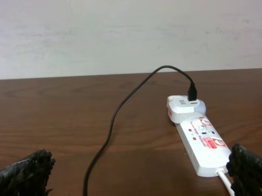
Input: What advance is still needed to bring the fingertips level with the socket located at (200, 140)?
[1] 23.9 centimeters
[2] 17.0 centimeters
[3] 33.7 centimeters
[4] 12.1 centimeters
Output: [2]
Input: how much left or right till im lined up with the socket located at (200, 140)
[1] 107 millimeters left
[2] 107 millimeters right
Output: [2]
